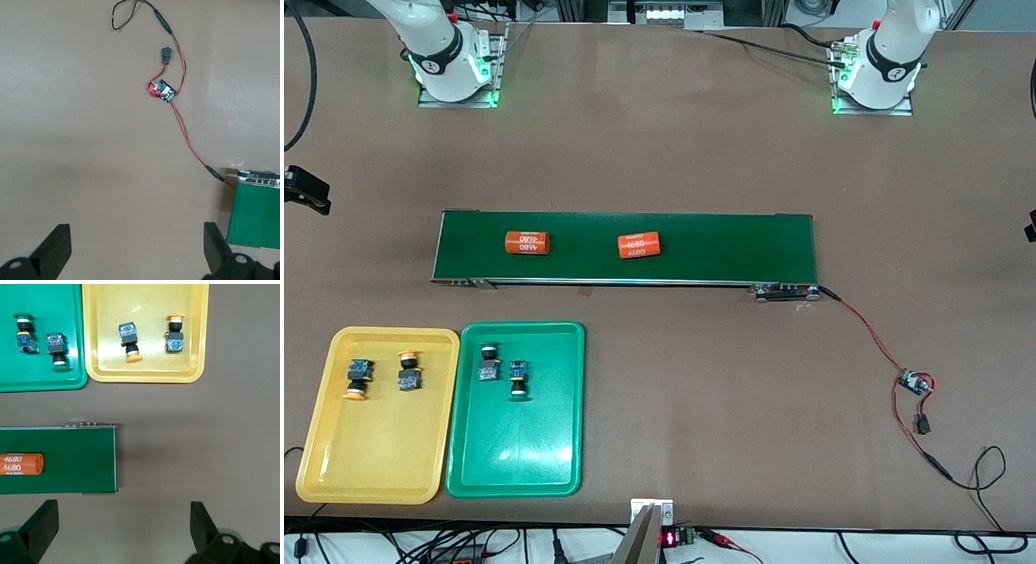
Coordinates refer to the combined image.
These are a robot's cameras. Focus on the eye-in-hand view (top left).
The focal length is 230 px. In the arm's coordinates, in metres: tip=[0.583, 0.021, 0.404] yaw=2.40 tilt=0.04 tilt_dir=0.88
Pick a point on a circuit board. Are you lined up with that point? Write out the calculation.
Circuit board: at (164, 90)
Spot straight below the gripper: (148, 146)
Error right in the picture ~ 0.041 m
Error up in the picture ~ 0.138 m
Picture right, in the arm's axes = (cos(yaw), sin(yaw)) = (cos(2.40), sin(2.40)) = (-0.737, 0.675)
Picture up, in the arm's axes = (-sin(yaw), cos(yaw)) = (-0.675, -0.737)
Move = error right * picture right + error up * picture up = 0.041 * (-0.737, 0.675) + 0.138 * (-0.675, -0.737) = (-0.123, -0.074) m
Goal = tip + move = (0.583, 0.021) + (-0.123, -0.074) = (0.460, -0.053) m
Distance to move = sqrt((-0.123)**2 + (-0.074)**2) = 0.144 m
Lined up (within 0.02 m)? 0.144 >= 0.02, so no
